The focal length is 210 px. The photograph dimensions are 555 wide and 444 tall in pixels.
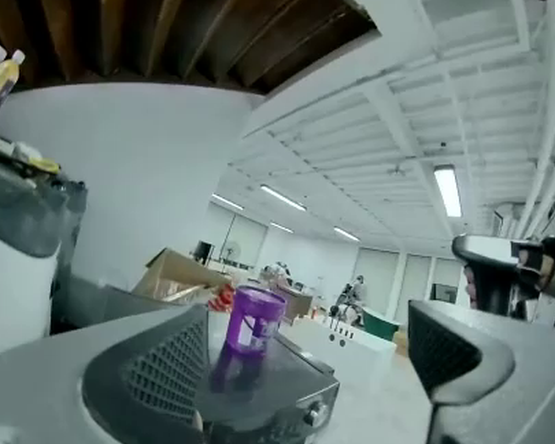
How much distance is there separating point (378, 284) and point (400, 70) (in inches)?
236.75

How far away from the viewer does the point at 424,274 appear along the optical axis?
5084mm

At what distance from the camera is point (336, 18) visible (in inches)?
32.79

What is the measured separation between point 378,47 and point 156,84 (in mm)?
1617

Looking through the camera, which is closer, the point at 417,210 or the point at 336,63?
the point at 336,63

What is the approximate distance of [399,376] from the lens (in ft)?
10.173

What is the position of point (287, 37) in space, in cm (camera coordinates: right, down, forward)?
(1.6, -121.3, 107.7)

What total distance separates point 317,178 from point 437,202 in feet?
6.794

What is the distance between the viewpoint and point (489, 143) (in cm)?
131.2

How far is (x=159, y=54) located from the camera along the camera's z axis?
1102 mm

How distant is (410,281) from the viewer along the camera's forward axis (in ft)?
17.226

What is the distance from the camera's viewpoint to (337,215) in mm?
5351

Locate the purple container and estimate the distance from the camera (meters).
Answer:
[251,318], 0.568 meters

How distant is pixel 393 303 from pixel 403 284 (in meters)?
0.647

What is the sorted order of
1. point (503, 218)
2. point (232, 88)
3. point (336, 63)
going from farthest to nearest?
point (503, 218) → point (232, 88) → point (336, 63)

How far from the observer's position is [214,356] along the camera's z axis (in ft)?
1.621

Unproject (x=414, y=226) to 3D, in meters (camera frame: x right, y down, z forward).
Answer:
(3.314, 0.165, 4.358)

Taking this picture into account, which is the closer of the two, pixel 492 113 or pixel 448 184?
pixel 492 113
